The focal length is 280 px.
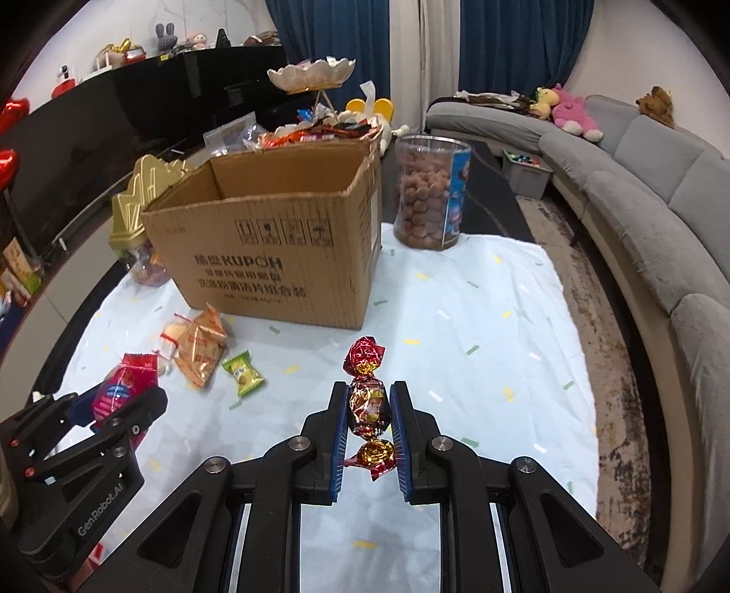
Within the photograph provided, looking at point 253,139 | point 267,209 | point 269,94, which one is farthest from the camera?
point 269,94

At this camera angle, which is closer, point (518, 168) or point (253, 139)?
point (253, 139)

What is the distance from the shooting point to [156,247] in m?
0.237

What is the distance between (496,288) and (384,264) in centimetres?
14.3

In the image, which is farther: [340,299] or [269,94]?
[269,94]

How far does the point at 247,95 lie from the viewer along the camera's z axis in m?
1.264

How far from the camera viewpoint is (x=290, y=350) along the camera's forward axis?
0.274 metres

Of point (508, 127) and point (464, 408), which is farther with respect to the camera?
point (508, 127)

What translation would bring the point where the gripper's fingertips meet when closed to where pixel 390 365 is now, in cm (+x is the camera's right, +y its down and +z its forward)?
(1.9, 1.1, 12.8)

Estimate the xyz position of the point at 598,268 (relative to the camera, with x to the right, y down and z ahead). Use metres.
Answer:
(1.036, -0.206, 0.947)

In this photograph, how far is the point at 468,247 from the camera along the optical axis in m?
0.370

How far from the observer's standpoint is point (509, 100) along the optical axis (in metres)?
1.411

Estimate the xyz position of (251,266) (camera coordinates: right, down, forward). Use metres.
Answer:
(-0.107, -0.043, 0.236)

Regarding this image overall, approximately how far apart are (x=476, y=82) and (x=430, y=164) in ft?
7.976

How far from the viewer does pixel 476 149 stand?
29.35 inches

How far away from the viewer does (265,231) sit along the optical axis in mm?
201

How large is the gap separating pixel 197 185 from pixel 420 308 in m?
0.322

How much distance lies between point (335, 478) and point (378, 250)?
0.314m

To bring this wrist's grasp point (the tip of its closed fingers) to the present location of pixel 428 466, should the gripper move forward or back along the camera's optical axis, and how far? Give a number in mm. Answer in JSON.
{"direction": "back", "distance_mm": 57}

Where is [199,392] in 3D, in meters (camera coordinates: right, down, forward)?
(-0.173, 0.080, 0.241)

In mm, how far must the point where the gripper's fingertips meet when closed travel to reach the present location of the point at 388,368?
129

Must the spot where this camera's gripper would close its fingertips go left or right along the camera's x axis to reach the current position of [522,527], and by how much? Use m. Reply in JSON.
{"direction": "right", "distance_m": 0.037}

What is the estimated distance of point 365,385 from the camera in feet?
0.381

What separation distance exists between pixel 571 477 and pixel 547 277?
25.8 centimetres

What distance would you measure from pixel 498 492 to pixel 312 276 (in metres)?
0.208

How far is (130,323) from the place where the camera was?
0.307 m

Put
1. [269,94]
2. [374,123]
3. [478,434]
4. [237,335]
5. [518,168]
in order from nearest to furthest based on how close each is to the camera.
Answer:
[478,434] < [237,335] < [374,123] < [518,168] < [269,94]
